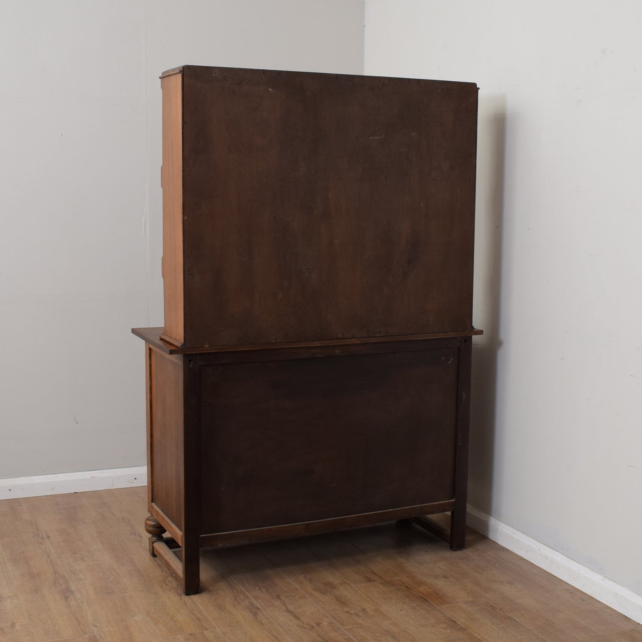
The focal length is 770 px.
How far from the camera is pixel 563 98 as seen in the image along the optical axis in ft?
8.29

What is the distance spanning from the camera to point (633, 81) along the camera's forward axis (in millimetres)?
2260

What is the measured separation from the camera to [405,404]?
106 inches

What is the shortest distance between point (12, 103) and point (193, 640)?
2.26 meters

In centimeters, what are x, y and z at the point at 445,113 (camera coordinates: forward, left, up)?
(261, -42, 71)

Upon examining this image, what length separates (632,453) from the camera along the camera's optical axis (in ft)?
7.60

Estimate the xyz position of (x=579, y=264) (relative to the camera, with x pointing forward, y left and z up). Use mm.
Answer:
(2492, -837, 184)

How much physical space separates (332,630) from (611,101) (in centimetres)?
178

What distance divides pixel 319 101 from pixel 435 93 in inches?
16.7

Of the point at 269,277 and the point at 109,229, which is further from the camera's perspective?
the point at 109,229

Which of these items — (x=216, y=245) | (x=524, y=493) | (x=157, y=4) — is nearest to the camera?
(x=216, y=245)

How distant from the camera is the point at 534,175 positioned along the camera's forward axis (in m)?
2.67

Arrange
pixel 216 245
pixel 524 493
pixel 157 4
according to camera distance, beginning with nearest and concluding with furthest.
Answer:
pixel 216 245 → pixel 524 493 → pixel 157 4

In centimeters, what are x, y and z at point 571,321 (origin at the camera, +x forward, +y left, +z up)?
(254, -83, 0)

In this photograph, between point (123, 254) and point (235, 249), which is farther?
point (123, 254)

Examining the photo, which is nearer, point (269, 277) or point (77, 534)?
point (269, 277)

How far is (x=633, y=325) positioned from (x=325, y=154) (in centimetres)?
108

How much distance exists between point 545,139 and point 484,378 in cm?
92

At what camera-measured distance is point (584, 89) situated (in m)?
2.44

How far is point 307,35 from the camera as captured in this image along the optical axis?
364 centimetres

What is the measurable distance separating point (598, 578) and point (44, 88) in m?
2.82

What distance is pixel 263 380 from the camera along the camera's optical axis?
8.14 feet

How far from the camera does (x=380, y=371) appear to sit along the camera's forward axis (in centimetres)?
265
